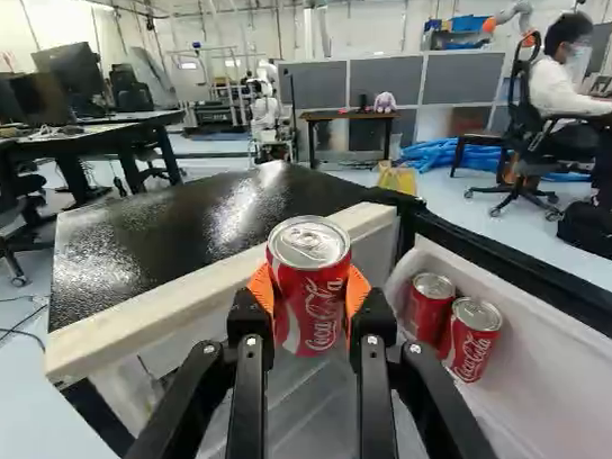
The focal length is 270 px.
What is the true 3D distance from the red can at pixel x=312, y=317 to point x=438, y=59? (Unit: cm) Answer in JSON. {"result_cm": 387}
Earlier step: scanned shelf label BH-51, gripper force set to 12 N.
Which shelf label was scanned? BH-51
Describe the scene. A black gripper with orange finger pads holds a red Coca-Cola can in front of what looks like an open small fridge. Two more red cans sit in a white compartment to the right. Behind are desks, office chairs, grey partitions and a seated person.
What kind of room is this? A lab or workshop
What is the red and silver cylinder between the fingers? It is a Coca-Cola can.
